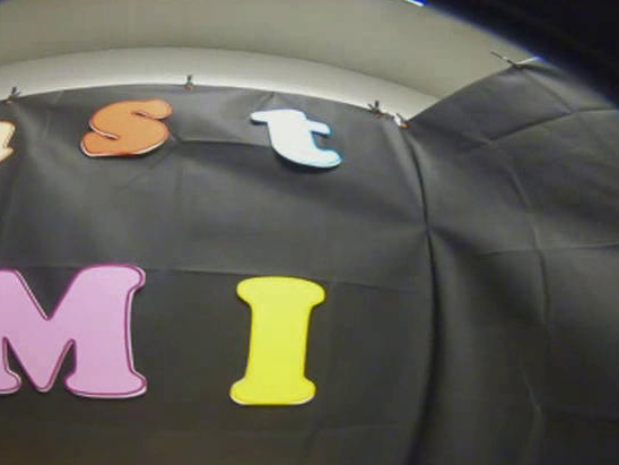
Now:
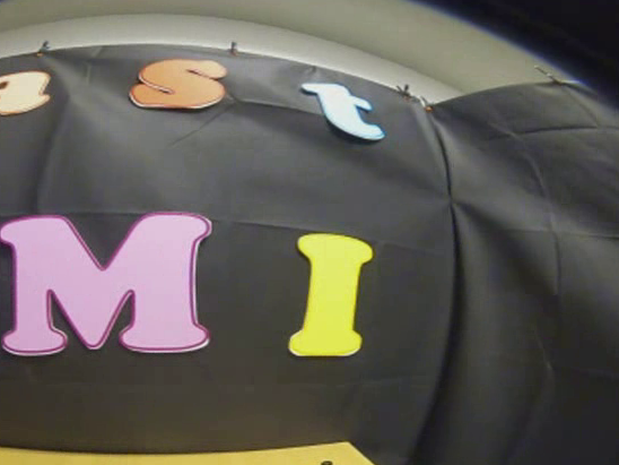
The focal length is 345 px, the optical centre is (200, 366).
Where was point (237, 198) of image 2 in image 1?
[176, 245]
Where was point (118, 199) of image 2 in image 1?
[61, 253]
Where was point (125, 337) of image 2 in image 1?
[70, 382]
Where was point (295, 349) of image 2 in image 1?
[237, 397]
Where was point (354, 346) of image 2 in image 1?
[306, 394]
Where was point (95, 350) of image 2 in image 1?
[44, 392]
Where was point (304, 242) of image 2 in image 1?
[244, 287]
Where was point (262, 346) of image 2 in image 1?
[203, 394]
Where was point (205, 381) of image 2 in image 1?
[148, 425]
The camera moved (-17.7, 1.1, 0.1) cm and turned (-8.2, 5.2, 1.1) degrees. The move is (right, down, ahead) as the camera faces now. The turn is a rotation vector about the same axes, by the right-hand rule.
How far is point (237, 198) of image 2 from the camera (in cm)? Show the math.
Same point in image 1: (176, 245)
Lens distortion: too large to triangulate
Depth by eye ≈ 55.2 cm
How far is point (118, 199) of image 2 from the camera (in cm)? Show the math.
Same point in image 1: (61, 253)
Lens distortion: too large to triangulate
Depth by eye ≈ 52.0 cm
